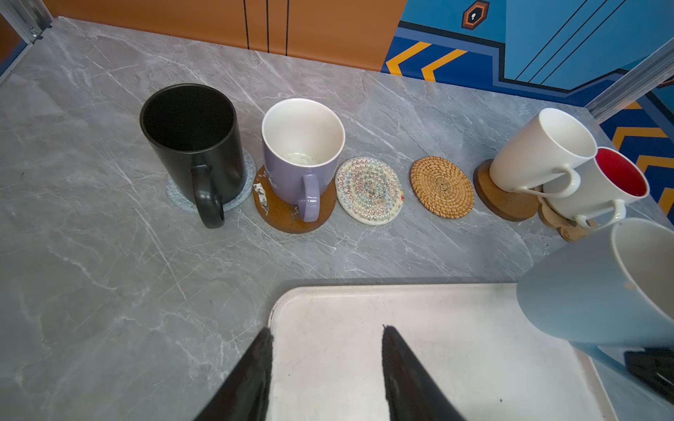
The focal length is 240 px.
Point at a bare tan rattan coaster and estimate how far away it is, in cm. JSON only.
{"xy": [441, 186], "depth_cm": 37.3}
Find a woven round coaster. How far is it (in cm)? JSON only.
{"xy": [369, 190], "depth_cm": 34.1}
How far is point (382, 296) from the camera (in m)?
0.280
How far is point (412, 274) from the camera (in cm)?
30.4
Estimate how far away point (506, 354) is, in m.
0.278
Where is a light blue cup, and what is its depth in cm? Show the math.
Position in the image: (597, 285)
Endpoints: (595, 231), (595, 344)
Apparent size = 344 - 231 = 113 px
True size ≈ 8.6 cm
Depth = focal length * true size / apparent size = 240 * 8.6 / 113 = 18.3 cm
